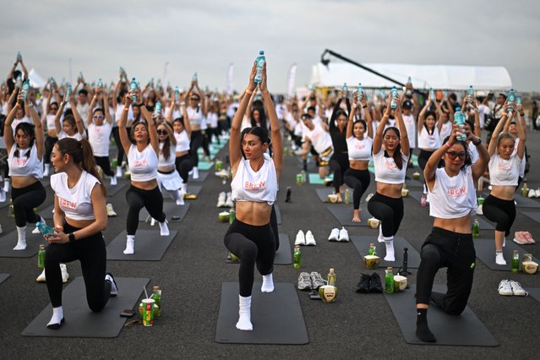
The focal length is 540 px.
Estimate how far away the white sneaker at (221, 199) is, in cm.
945.3
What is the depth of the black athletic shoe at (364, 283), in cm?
541.0
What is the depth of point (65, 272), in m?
5.566
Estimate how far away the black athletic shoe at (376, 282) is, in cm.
541.0
